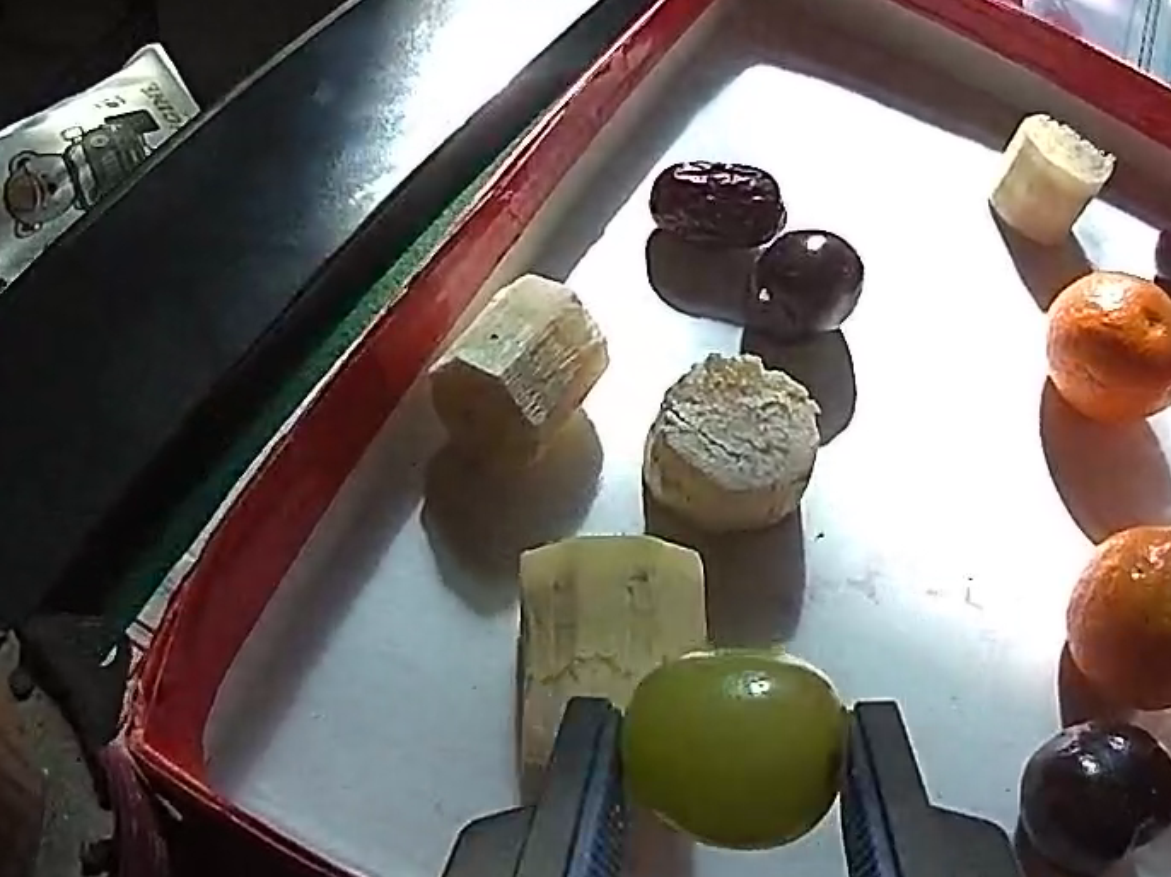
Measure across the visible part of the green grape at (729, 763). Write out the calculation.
Actual size: about 2.2 cm
Opposite edges: (721, 844), (742, 651)
Size in the image = sqrt((742 - 721)^2 + (844 - 651)^2) = 194 px
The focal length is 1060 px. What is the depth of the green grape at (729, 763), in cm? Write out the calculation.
Depth = focal length * actual size / size in the image = 1060 * 2.2 / 194 = 12.0 cm
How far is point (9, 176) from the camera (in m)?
0.40
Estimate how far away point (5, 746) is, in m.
0.08
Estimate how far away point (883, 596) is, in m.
0.21
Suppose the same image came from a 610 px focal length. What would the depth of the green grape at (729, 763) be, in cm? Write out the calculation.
Depth = focal length * actual size / size in the image = 610 * 2.2 / 194 = 6.9 cm
